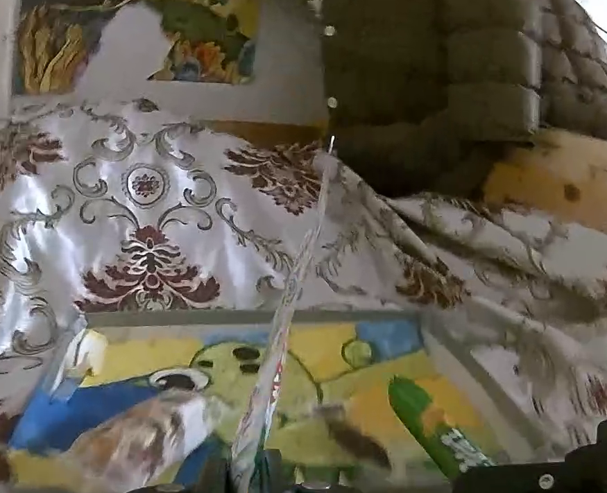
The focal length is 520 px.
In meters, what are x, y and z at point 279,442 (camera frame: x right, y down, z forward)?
(-0.016, 0.142, 0.360)

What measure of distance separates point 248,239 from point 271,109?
2.094 ft

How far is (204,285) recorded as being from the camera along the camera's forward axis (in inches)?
22.69

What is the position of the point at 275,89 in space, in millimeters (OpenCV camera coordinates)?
(-58, -375, 1194)

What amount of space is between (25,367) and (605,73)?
3.502ft

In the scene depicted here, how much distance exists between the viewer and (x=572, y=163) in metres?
0.70

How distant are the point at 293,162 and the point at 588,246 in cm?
58.7

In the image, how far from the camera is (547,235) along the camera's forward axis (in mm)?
616

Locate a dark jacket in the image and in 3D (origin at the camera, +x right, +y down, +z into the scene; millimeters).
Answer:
[446, 43], at (243, -348, 808)

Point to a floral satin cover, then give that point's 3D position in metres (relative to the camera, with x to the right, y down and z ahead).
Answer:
(127, 209), at (-0.211, -0.049, 0.607)

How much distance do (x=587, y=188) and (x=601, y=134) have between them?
0.21 meters

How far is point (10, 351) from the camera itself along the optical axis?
411 mm

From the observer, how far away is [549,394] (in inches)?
17.09

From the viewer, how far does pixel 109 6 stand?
97.6 centimetres

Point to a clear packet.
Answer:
[141,431]

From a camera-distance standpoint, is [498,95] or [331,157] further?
[331,157]

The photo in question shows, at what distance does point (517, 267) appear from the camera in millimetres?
617

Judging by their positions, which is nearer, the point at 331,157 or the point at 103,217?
the point at 103,217

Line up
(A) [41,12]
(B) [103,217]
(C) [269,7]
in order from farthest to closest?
(C) [269,7] → (A) [41,12] → (B) [103,217]

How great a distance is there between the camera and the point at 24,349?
16.55 inches
